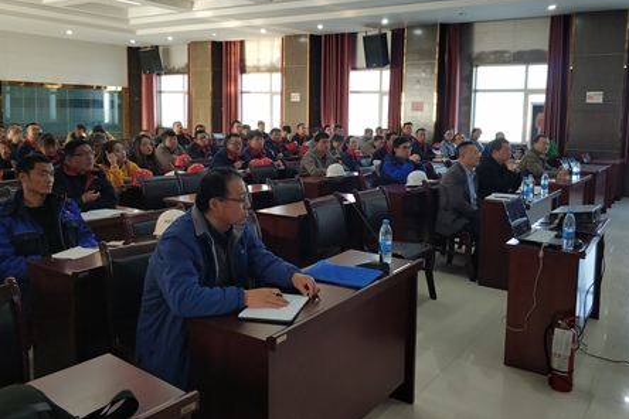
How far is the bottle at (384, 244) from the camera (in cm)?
292.8
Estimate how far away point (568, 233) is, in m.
3.196
